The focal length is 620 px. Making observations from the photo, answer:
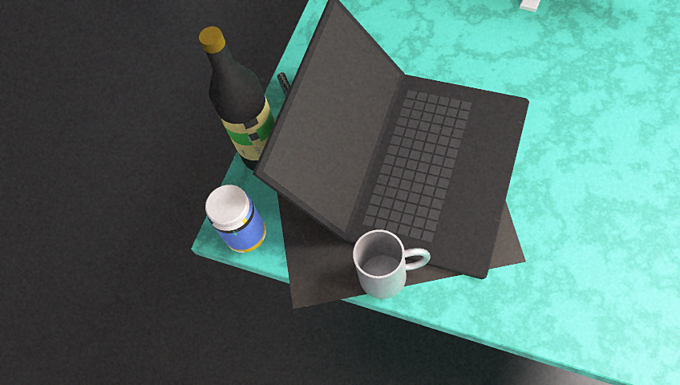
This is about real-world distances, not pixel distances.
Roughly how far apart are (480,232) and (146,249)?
111.8cm

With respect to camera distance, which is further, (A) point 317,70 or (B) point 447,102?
(B) point 447,102

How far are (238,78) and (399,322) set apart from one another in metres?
0.917

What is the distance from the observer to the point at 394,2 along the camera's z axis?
1177 mm

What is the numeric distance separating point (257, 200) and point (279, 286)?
26.56 inches

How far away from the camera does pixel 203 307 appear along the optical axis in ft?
5.414

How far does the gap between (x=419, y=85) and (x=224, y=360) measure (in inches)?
35.91

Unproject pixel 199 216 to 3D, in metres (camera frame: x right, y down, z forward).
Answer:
(-0.406, 0.068, 1.775)

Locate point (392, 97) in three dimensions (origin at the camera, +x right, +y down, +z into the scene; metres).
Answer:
(0.090, -0.163, 1.056)

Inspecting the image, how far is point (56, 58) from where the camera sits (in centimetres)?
211.0

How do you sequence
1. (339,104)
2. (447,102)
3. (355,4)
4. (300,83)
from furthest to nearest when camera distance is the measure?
(355,4), (447,102), (339,104), (300,83)

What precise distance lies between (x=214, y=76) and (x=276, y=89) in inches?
10.79

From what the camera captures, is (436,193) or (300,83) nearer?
(300,83)

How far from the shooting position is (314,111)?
3.015 feet

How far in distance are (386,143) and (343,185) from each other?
0.122m

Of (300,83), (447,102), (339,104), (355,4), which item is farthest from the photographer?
(355,4)

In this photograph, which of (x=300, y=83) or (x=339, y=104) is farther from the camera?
(x=339, y=104)

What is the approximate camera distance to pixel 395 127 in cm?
103.5

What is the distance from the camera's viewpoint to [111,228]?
5.877ft

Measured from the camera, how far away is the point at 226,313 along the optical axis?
1.636 meters

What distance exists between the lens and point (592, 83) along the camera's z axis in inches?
41.14

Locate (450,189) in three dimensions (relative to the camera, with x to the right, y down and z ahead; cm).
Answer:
(17.4, -0.4, 97.4)

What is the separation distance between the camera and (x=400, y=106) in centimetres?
105.5
